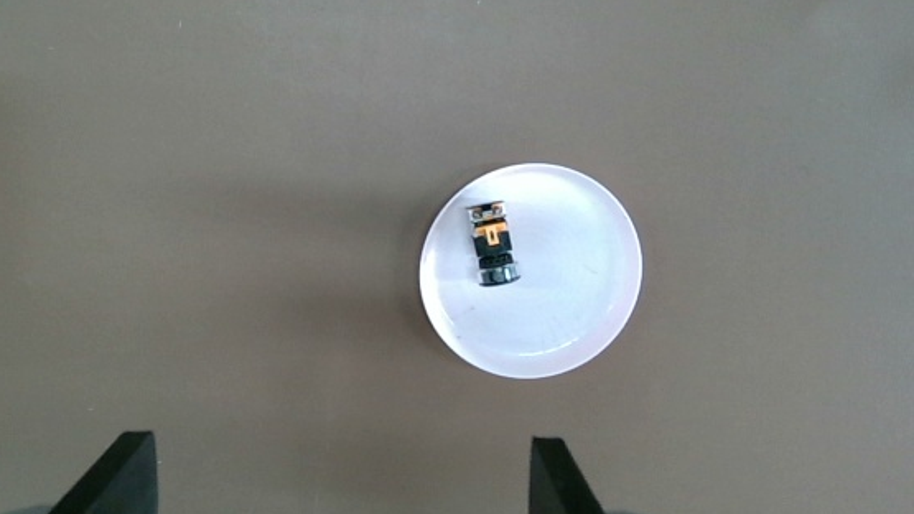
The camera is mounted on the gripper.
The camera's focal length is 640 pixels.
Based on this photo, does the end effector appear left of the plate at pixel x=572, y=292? yes
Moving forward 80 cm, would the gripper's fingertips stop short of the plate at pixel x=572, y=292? no
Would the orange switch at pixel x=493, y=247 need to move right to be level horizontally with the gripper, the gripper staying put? no
